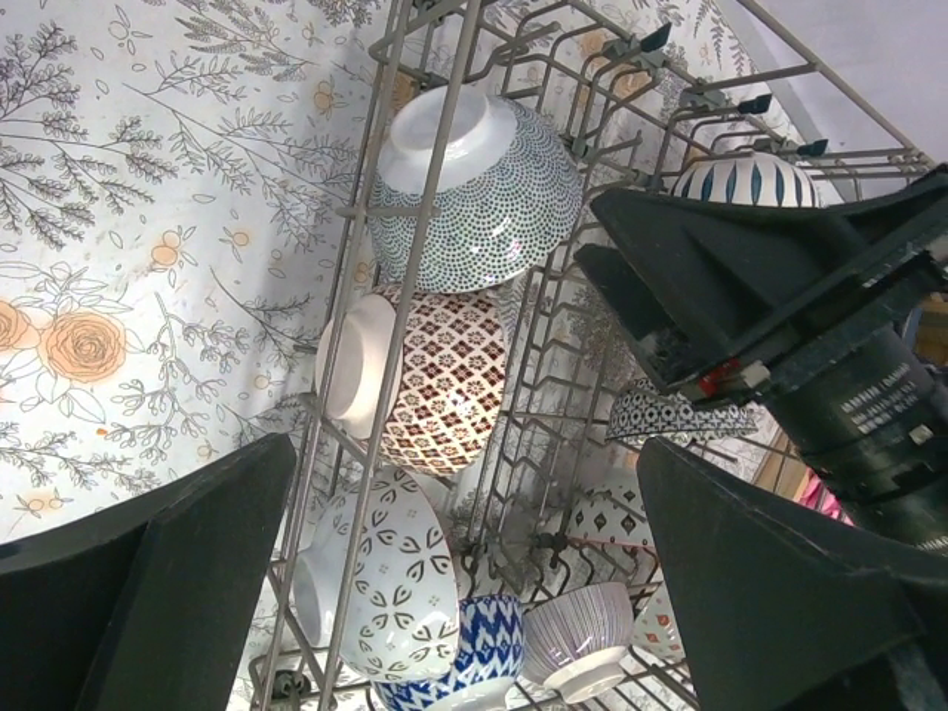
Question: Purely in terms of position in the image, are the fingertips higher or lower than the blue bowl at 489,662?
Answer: In the image, the fingertips appear higher than the blue bowl at 489,662.

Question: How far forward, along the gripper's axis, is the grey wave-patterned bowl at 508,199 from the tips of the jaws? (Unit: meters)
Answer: The grey wave-patterned bowl at 508,199: 0.141 meters.

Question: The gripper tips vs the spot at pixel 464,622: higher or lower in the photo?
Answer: In the photo, the gripper tips appear higher than the spot at pixel 464,622.

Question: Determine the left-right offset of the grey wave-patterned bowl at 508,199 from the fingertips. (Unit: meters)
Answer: 0.020 meters right, approximately.

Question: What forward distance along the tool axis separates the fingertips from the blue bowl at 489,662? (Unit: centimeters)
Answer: 0.6 centimeters forward.

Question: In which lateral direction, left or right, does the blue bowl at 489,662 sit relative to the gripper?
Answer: For the blue bowl at 489,662, it's right.

